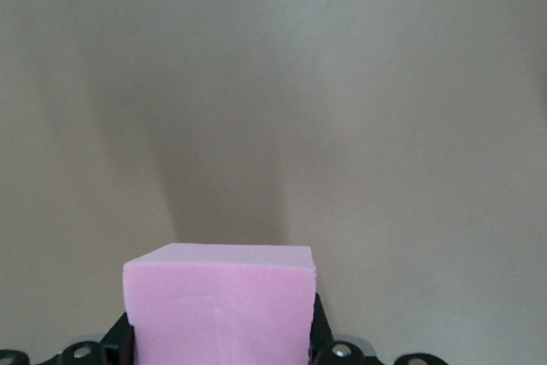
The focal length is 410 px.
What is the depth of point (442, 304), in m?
0.229
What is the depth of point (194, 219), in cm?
25.9
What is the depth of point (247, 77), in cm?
25.0
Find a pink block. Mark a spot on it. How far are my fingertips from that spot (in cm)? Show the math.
Where the fingertips would meet: pixel (227, 327), depth ≈ 16.4 cm
Pink block: pixel (220, 315), depth ≈ 12.7 cm
Forward = object depth − fingertip depth = 12.7 − 16.4 = -3.7 cm
Right of the fingertips ≈ 0.0 cm
Down from the fingertips ≈ -1.8 cm
Straight-line distance = √(forward² + right² + down²) = √((-3.7)² + 0.0² + (-1.8)²) = 4.1 cm
